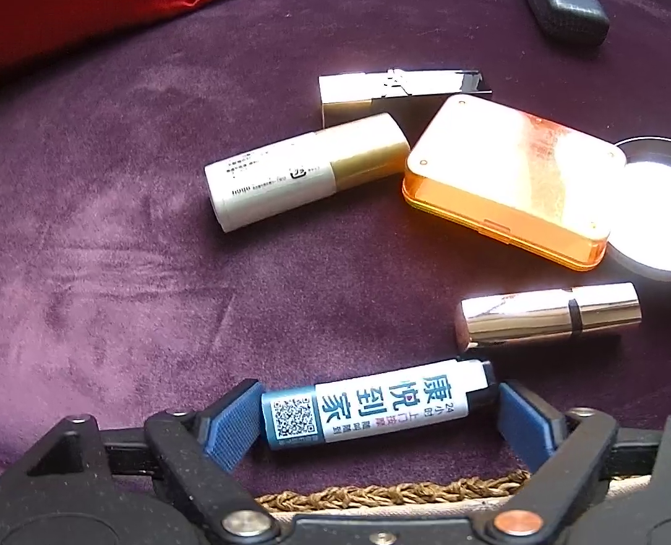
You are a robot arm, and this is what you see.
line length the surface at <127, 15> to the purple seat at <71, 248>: 0.173 m
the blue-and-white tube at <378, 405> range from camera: 0.137 m
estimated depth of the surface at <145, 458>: 0.092 m
